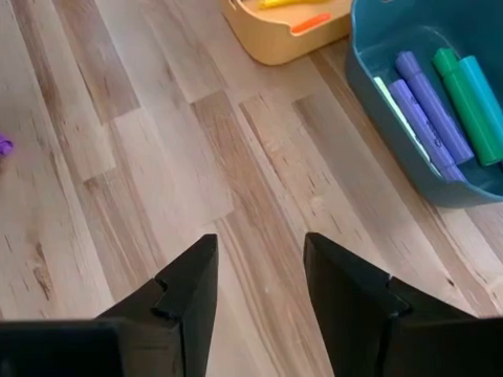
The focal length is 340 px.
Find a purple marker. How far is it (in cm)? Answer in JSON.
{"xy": [409, 68], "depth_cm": 32.4}
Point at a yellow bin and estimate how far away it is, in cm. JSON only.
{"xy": [262, 26], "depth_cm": 28.2}
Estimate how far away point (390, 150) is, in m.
0.32
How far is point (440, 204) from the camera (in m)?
0.29
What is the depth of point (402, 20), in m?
0.33
